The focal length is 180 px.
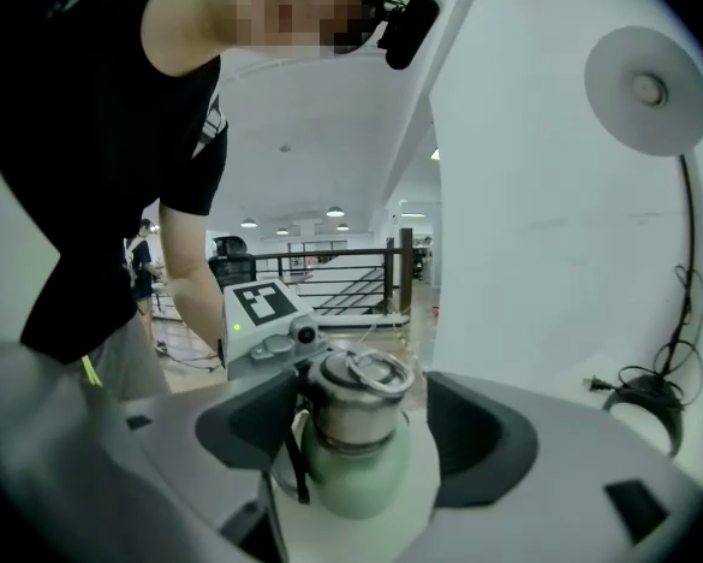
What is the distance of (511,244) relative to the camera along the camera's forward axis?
0.493m

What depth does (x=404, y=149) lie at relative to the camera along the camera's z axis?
5.774ft

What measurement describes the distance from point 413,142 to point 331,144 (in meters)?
1.615

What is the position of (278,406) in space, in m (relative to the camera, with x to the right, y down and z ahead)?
(-0.032, 0.053, 0.065)

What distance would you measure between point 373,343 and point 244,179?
3893 millimetres

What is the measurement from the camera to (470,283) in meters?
0.765

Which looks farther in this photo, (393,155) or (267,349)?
(393,155)

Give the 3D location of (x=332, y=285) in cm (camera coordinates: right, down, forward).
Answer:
(-29.6, 6.5, 275.9)

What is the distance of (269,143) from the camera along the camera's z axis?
2305mm

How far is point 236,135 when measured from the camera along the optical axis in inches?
76.25

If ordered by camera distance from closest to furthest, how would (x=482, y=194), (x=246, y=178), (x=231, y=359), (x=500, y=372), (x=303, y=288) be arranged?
(x=231, y=359) → (x=500, y=372) → (x=482, y=194) → (x=303, y=288) → (x=246, y=178)

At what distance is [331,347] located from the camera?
0.186 meters

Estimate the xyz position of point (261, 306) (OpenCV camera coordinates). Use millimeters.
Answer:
(-87, 24, 163)

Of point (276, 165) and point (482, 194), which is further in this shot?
point (276, 165)

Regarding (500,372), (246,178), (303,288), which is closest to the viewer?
(500,372)

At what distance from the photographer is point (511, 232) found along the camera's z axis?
487mm

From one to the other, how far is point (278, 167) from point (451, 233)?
11.207ft

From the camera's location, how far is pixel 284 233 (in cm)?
457.9

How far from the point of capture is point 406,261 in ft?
7.209

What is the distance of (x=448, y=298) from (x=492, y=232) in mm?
499

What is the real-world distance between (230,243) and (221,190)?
10.170ft

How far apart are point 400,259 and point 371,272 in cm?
63.5

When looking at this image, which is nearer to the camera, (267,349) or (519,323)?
(267,349)
